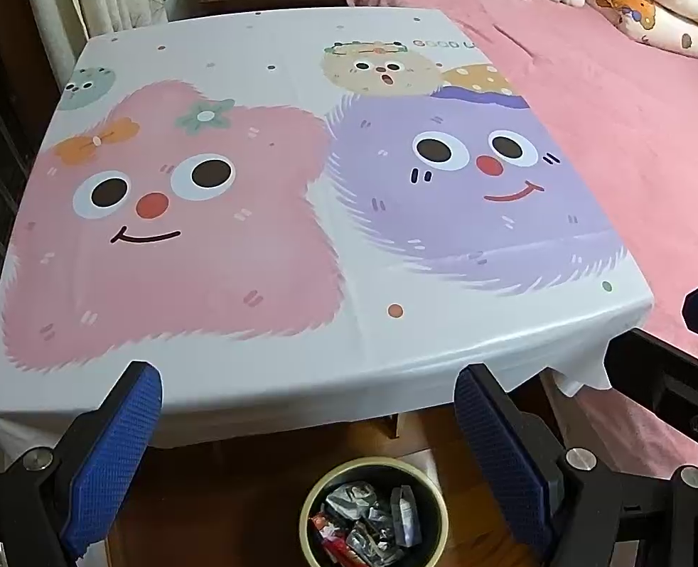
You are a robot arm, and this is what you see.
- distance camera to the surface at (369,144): 20.8 inches
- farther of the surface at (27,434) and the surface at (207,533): the surface at (207,533)
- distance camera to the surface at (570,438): 28.3 inches
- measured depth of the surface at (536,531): 3.0 inches
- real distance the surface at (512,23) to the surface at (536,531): 57.8 inches
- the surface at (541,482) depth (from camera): 3.2 inches
